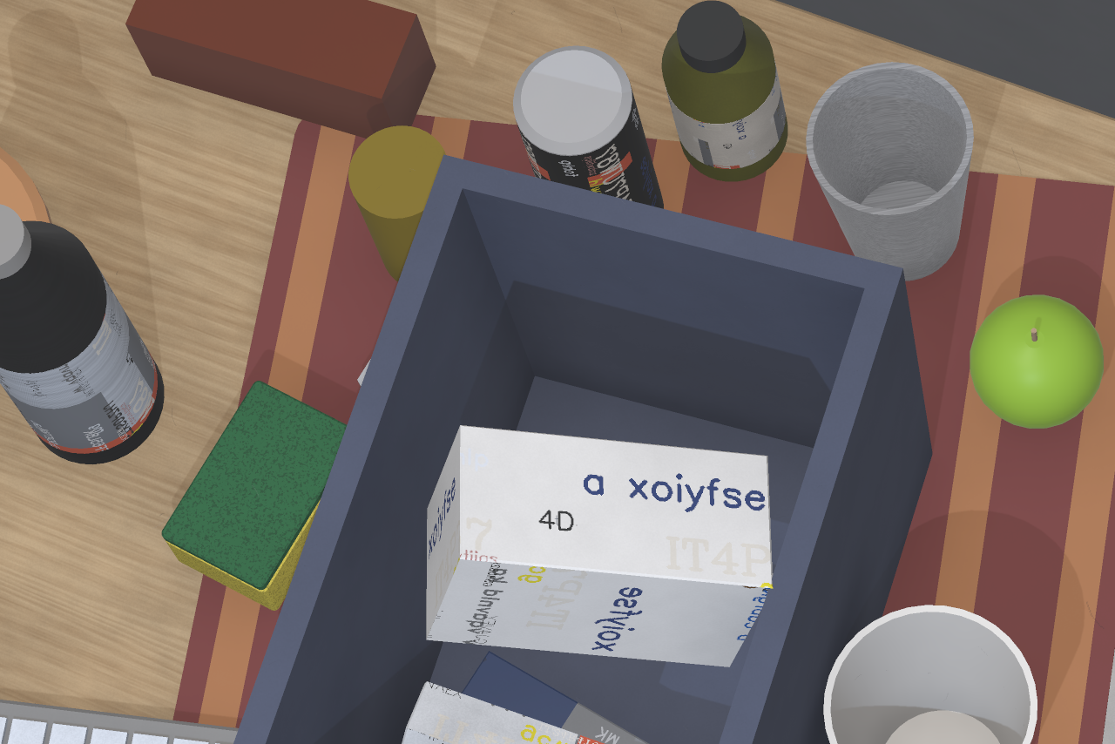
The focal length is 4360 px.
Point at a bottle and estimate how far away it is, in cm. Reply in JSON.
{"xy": [725, 93], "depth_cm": 196.4}
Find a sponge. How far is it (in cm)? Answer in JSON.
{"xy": [257, 496], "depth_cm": 197.6}
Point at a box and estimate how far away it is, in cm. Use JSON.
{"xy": [598, 546], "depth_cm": 172.5}
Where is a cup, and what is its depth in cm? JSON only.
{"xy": [894, 163], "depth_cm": 201.1}
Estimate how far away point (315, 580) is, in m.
1.761
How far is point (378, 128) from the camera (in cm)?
205.6
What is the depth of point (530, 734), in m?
1.814
